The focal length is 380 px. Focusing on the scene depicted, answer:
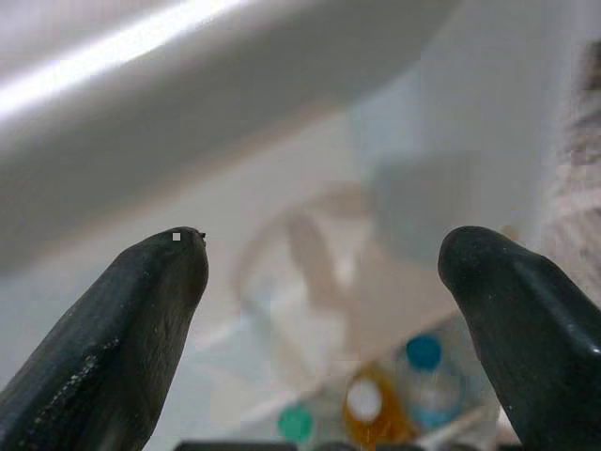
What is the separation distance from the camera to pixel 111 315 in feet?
0.203

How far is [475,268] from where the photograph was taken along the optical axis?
0.285 ft

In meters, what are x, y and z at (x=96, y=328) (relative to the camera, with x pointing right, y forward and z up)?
(-0.033, 0.060, -0.016)

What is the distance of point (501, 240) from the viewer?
0.089 meters

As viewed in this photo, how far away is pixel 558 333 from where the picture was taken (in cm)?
6.5

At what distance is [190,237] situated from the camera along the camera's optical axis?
3.59 inches

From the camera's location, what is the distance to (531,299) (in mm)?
71

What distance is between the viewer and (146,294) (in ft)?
0.226

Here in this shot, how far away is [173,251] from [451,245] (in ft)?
0.220

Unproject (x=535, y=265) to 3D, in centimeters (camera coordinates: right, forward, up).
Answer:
(4.3, 7.1, -0.7)

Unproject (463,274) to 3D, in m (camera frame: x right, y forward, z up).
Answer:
(0.038, 0.092, -0.012)

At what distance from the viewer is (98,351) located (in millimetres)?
58

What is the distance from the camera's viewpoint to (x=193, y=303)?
0.096 metres
